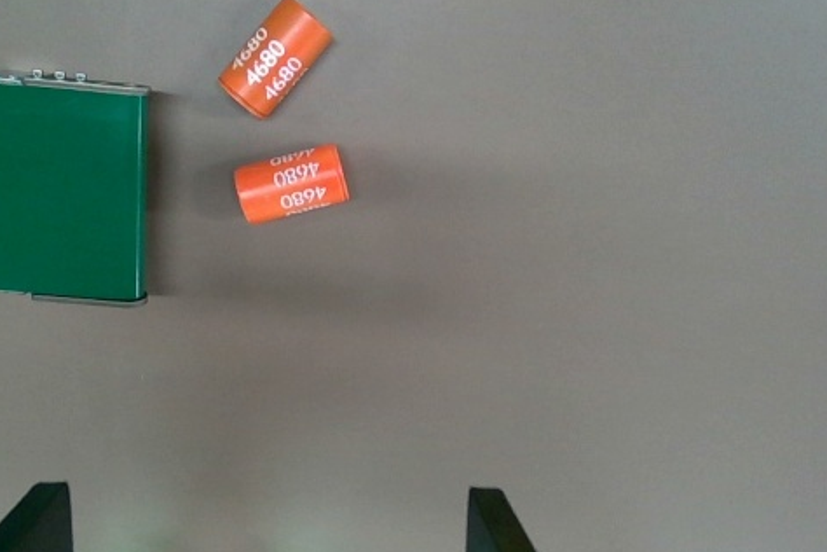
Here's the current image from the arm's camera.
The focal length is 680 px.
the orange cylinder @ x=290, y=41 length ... 8.1 cm
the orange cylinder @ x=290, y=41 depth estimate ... 47.4 cm
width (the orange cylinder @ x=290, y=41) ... 4.4 cm
